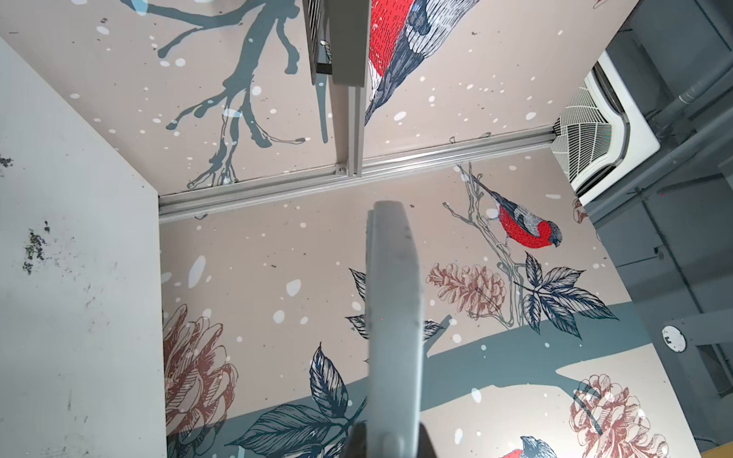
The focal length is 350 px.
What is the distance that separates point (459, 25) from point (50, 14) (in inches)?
21.51

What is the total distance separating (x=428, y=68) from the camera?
64.8 cm

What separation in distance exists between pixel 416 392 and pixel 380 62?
0.618 meters

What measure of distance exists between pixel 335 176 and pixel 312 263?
19.9cm

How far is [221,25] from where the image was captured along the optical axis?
49.6cm

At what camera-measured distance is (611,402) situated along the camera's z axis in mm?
665

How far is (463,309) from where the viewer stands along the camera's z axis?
73.0 centimetres

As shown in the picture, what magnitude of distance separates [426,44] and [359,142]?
0.672 feet

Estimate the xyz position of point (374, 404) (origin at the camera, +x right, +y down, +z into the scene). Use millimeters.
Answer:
(2, 32, 69)

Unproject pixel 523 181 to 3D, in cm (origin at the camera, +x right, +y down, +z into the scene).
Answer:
(39.2, -11.1, 86.5)

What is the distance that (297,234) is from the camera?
79.3 cm

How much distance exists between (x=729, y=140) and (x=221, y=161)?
2.352 meters

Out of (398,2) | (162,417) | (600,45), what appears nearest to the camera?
(398,2)

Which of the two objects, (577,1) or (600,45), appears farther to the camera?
(600,45)

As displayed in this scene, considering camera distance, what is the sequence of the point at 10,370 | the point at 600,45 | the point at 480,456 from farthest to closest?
the point at 600,45 > the point at 480,456 > the point at 10,370

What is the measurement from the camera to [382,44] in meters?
0.580

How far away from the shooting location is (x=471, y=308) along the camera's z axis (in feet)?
2.400

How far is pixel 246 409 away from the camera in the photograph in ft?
2.173

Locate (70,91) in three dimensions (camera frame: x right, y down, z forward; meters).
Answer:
(-0.413, -0.180, 0.523)

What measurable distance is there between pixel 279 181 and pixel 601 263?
75.2 cm

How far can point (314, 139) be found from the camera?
0.743m

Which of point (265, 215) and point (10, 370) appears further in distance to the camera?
point (265, 215)

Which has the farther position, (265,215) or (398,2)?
(265,215)
